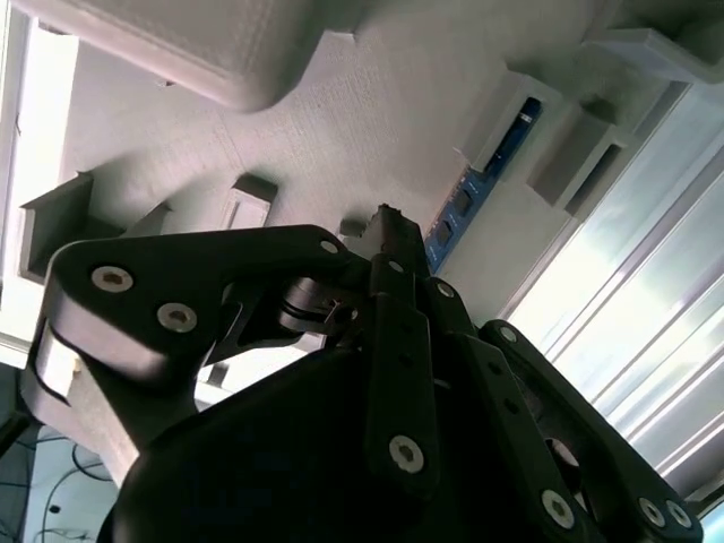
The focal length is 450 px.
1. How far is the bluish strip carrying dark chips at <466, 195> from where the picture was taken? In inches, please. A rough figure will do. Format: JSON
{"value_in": 7}
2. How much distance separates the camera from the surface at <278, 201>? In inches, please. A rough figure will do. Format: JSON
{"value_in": 8}
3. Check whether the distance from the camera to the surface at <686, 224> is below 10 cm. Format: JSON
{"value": false}
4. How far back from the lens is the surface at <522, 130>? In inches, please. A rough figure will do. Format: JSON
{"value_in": 6}
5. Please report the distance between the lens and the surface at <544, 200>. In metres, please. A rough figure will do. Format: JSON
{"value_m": 0.19}
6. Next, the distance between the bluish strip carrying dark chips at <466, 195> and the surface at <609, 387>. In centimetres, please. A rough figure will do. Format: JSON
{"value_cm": 16}
